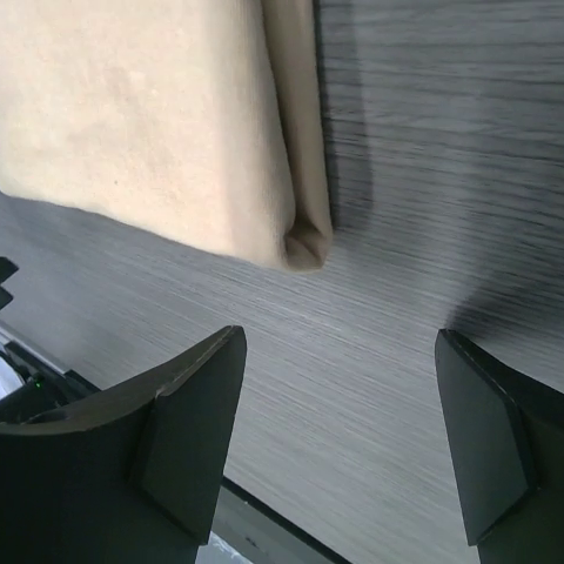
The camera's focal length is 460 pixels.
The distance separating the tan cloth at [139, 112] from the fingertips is 10 centimetres.
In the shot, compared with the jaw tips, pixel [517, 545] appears lower.
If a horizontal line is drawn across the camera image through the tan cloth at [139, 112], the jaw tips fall below it.
